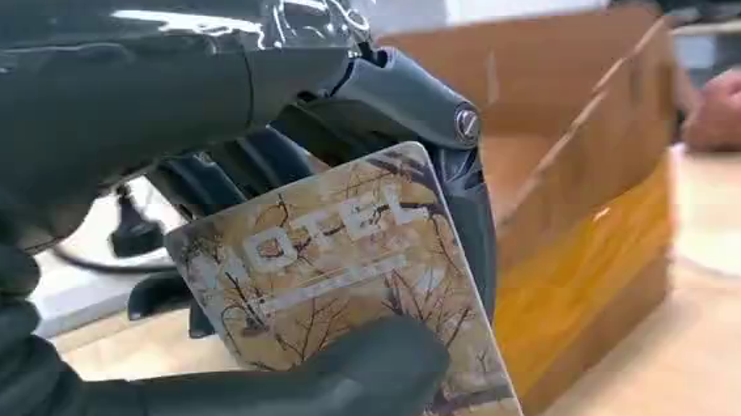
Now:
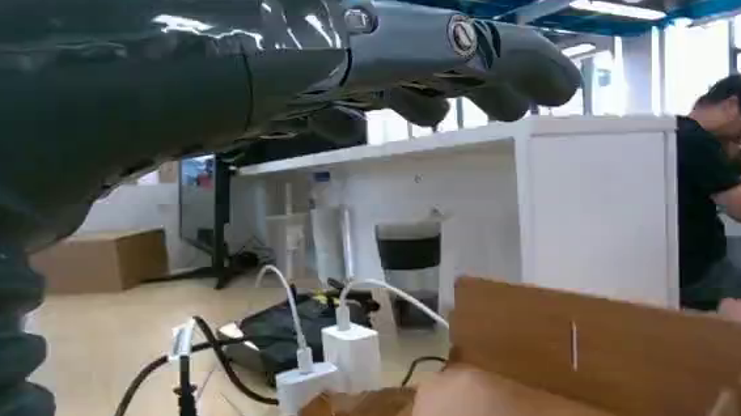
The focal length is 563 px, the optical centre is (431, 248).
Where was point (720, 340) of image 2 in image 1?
[622, 30]
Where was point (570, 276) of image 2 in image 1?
hidden
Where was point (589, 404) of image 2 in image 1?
[511, 133]
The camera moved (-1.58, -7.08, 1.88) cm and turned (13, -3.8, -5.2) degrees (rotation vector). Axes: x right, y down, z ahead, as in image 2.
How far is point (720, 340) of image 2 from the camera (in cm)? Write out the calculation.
Match in image 1: (622, 30)
Lens distortion: small
With the camera's turn undone = (622, 30) rotated by (-13, 3.8, 5.2) degrees = (666, 182)
Parallax in y = 182 - 340 = -158 px
Pixels from centre = 182 - 248 = -66 px
Depth = (focal length × move down - pixels from centre × move ahead) / parallax = (563 × (-7.08) - (-66) × 1.88) / (-158) = (-3986.04 - (-124.08)) / (-158) = -3861.96 / (-158) = 24.4 cm
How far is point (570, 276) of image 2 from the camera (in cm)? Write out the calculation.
Match in image 1: hidden, so can't triangulate
Depth by eye ≈ 48.6 cm
